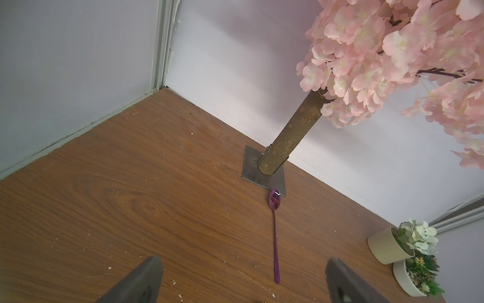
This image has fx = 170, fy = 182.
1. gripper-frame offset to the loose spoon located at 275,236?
Right 0.079 meters; down 0.242 meters; forward 0.232 meters
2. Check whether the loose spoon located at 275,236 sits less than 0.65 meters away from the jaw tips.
Yes
